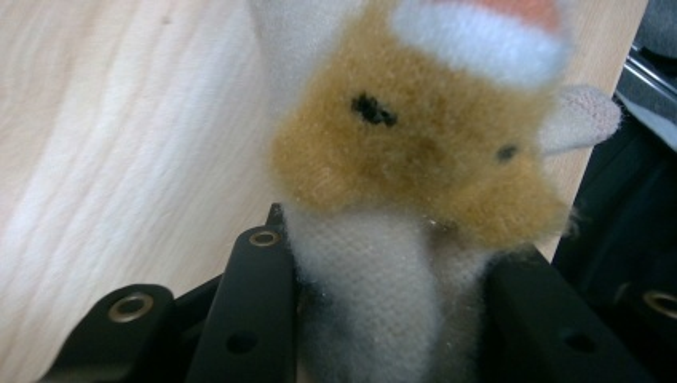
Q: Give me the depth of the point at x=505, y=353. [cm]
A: It's roughly 6.3cm from the lens.
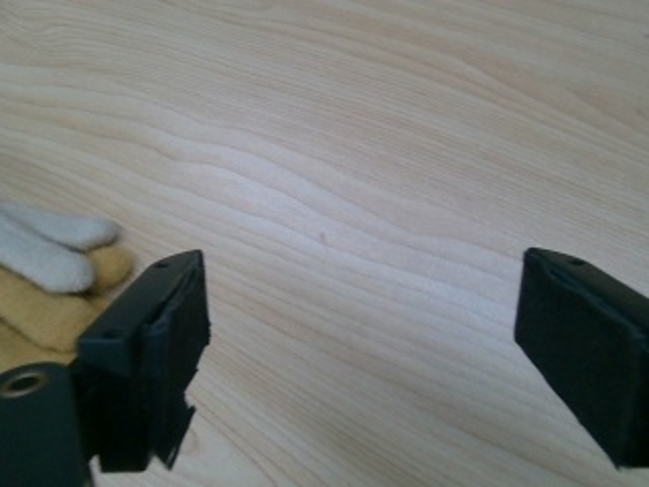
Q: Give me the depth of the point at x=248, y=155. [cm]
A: It's roughly 23.5cm from the lens.
